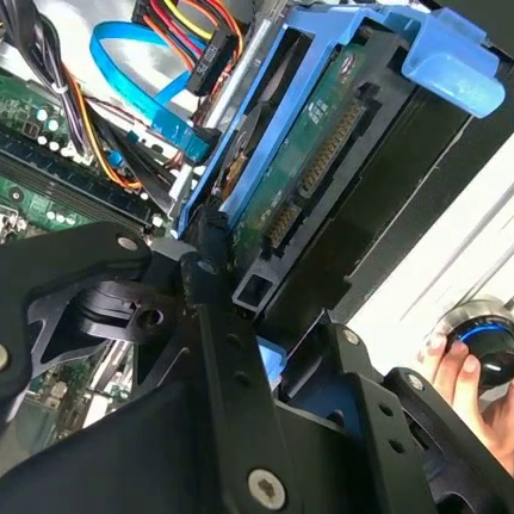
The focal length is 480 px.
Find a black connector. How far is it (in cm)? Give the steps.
Location: (218, 53)
Edge pixels: (195, 94), (230, 31)
Span in the image = sqrt((230 - 195)^2 + (94 - 31)^2) = 72 px
Physical span ≈ 2.4 cm
Distance from the camera = focal length * physical span / span in the image = 480 * 2.4 / 72 = 16.0 cm
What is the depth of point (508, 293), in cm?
42.6
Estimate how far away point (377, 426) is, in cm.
8.5
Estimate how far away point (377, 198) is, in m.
0.113
